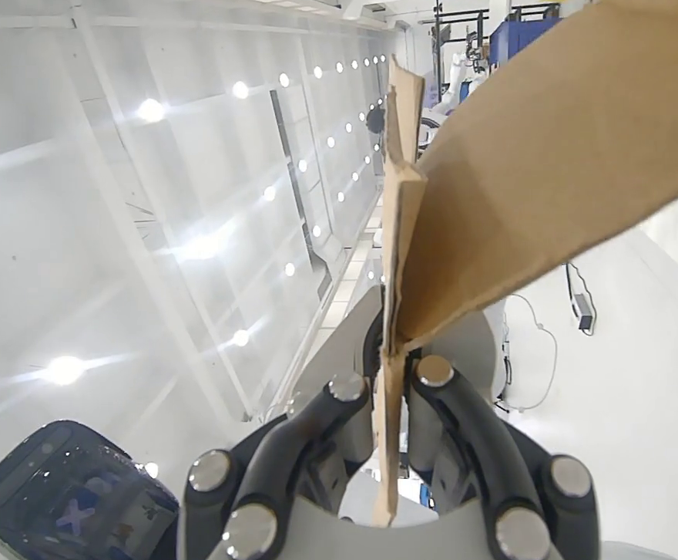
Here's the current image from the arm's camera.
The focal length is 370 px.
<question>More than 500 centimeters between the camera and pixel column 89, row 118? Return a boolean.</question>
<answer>False</answer>
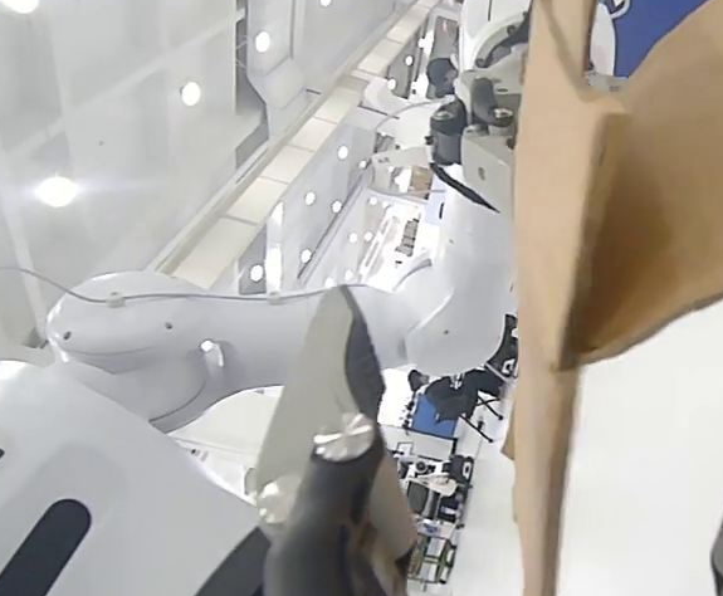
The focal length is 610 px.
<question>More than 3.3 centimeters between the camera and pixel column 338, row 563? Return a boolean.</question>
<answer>True</answer>
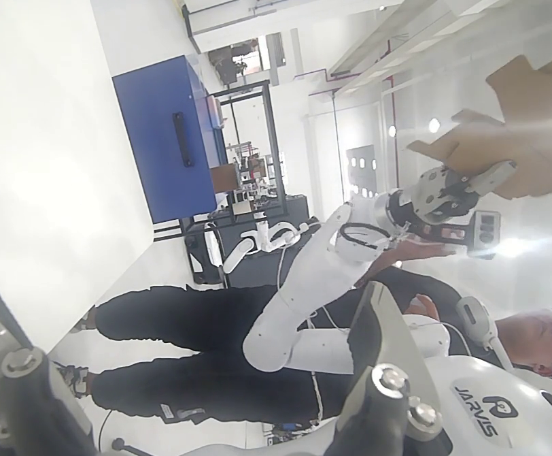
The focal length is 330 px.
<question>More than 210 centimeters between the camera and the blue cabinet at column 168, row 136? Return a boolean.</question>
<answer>False</answer>
